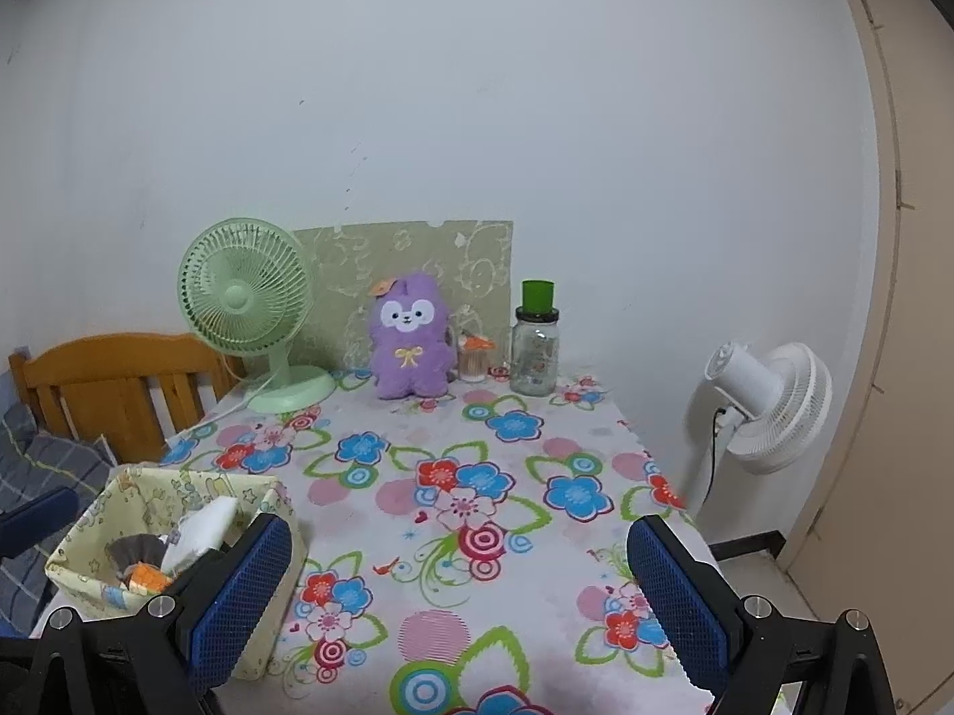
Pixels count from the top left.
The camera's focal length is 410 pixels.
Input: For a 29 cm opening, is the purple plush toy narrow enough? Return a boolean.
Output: true
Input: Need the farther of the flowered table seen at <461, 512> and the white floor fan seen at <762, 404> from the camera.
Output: white floor fan
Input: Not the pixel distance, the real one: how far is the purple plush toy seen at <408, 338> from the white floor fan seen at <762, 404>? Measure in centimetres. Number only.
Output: 67.7
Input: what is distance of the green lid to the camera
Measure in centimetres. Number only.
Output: 62.0
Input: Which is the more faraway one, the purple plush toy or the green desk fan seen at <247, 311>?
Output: purple plush toy
